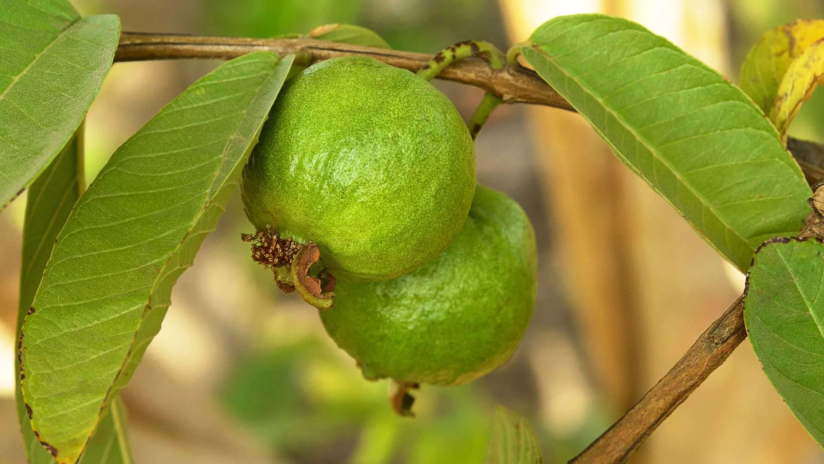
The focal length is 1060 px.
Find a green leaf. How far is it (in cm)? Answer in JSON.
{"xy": [677, 129], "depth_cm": 26.4}
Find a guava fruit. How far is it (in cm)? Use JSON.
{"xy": [362, 168], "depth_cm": 24.4}
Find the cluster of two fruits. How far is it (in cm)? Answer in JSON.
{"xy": [390, 224], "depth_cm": 24.9}
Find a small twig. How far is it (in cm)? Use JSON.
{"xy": [322, 49], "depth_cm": 28.7}
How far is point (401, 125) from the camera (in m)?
0.25
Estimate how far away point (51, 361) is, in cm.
23.7
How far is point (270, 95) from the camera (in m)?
0.25
